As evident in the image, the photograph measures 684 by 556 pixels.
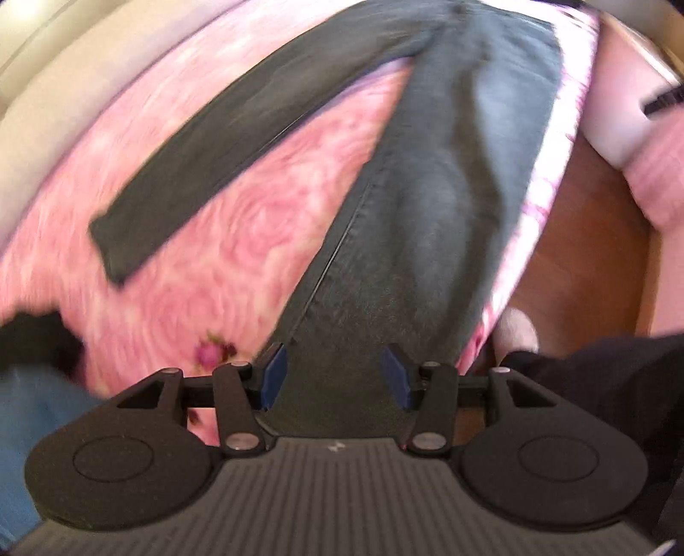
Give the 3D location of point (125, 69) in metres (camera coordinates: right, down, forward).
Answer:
(-0.478, -0.469, 0.454)

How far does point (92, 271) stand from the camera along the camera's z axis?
0.36m

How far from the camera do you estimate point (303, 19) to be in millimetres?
504

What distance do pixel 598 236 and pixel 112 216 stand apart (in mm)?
1364

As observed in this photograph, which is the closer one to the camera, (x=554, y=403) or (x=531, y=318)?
(x=554, y=403)

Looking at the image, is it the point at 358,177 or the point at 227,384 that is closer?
the point at 227,384

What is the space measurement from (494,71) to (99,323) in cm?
69.4

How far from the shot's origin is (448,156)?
1.128ft

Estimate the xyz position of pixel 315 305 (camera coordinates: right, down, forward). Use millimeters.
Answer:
(-25, 22, 295)

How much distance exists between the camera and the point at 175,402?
0.08 meters

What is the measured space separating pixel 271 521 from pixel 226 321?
0.29 m

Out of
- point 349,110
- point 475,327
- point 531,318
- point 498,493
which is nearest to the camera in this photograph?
point 498,493

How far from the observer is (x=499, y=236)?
0.30 metres

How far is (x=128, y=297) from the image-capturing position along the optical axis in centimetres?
33.7

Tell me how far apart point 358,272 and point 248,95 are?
34.6 centimetres

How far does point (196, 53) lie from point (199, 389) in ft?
2.43

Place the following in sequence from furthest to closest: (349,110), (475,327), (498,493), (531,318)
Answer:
1. (531,318)
2. (349,110)
3. (475,327)
4. (498,493)

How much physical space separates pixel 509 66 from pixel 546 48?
15.6 centimetres

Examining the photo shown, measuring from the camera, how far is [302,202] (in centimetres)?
34.2

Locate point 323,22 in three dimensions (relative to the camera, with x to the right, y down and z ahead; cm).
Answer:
(-3.7, -51.6, 47.5)

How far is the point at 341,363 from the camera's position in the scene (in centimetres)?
27.6

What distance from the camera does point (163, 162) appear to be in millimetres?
398

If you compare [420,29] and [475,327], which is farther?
[420,29]
